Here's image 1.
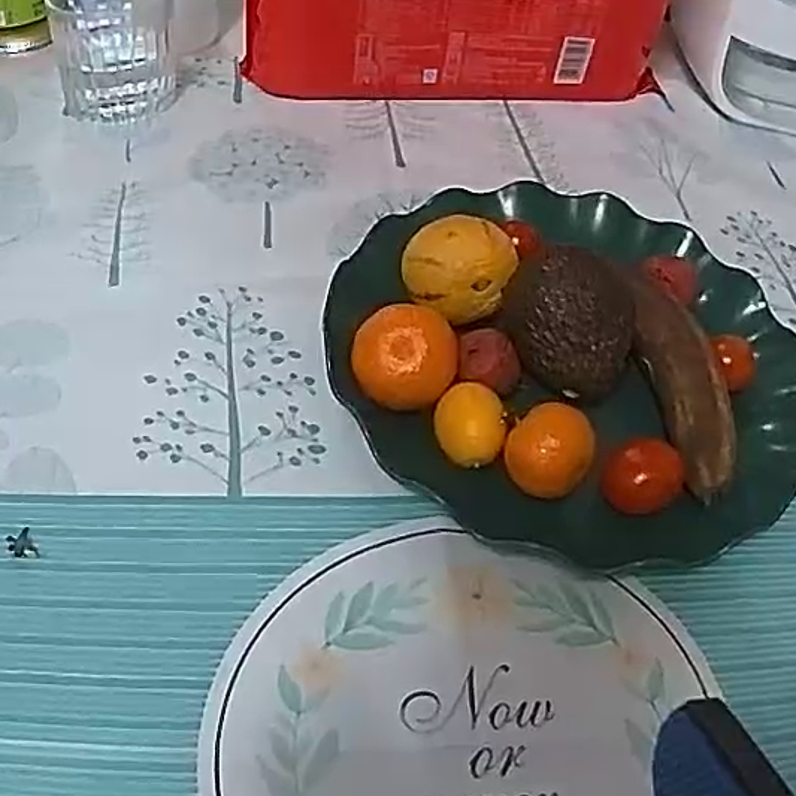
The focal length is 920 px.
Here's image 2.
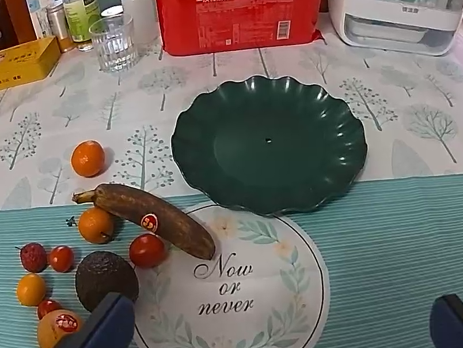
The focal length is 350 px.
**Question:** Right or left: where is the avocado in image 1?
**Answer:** right

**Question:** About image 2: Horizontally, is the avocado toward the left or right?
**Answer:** left

